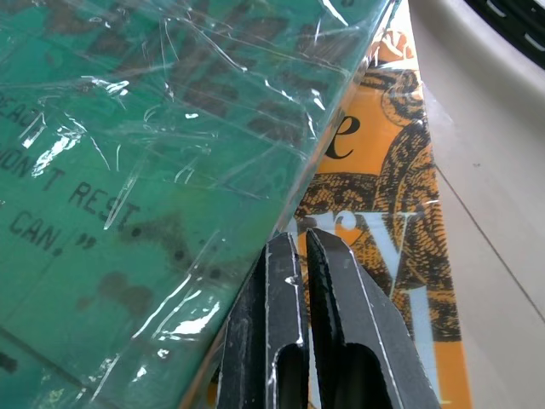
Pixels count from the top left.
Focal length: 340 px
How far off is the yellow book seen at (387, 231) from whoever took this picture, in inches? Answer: 5 in
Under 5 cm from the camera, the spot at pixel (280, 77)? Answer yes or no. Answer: no
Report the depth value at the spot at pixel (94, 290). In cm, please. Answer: 9 cm
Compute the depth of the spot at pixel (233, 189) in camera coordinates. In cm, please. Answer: 10 cm
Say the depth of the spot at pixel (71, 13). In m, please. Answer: 0.12 m
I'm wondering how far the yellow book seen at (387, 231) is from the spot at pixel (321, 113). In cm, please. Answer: 5 cm
